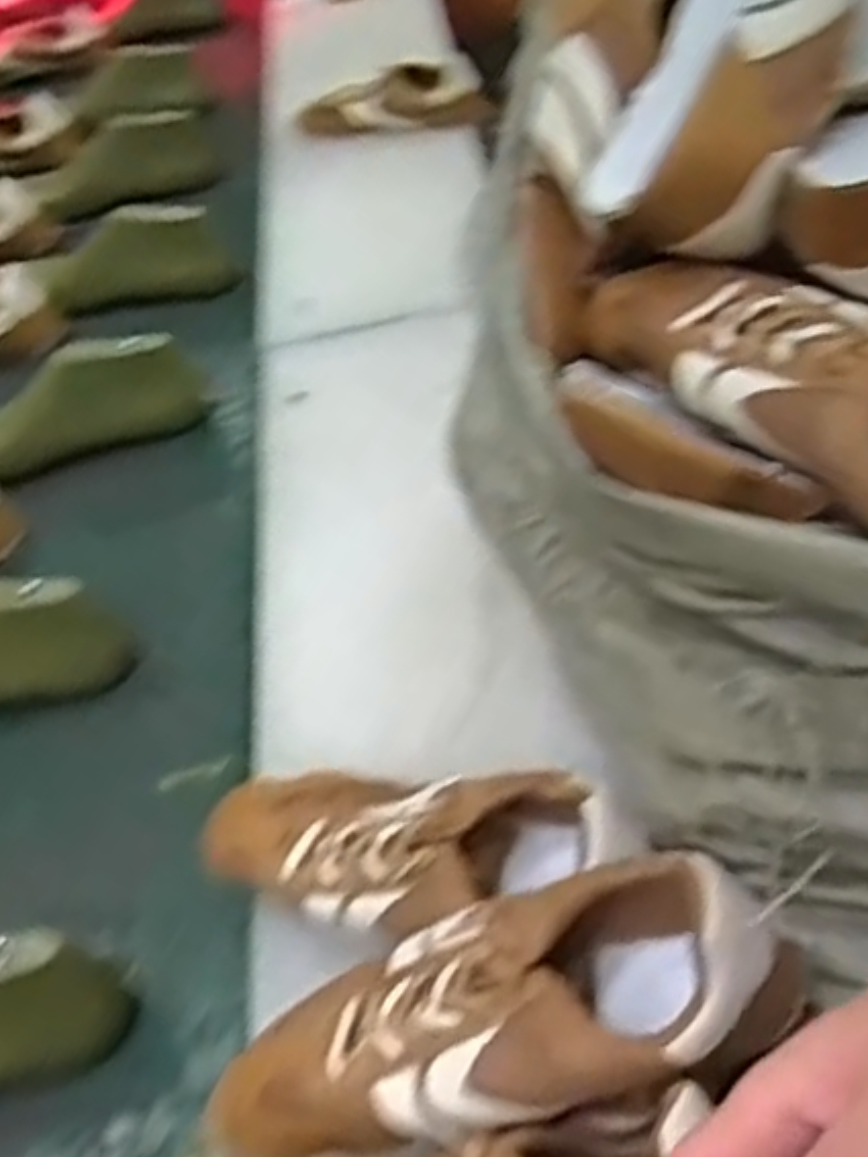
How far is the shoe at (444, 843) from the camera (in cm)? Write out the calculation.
Edge pixels: (200, 851), (634, 846)
Real span across the line of sight ≈ 23.6 cm
Span in pixels = √((634 - 200)² + (851 - 846)²) = 434 px
Focal length ≈ 1240 px
Depth = focal length × real span / span in pixels = 1240 × 23.6 / 434 = 67.4 cm
